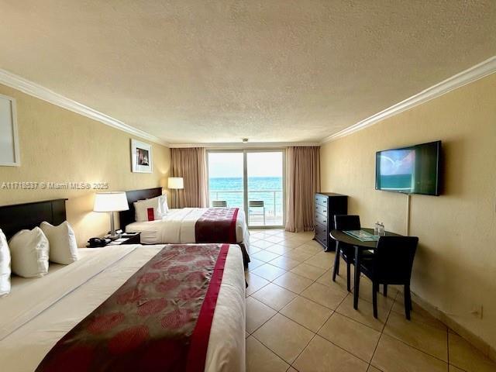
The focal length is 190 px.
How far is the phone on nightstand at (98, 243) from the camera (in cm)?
235.9
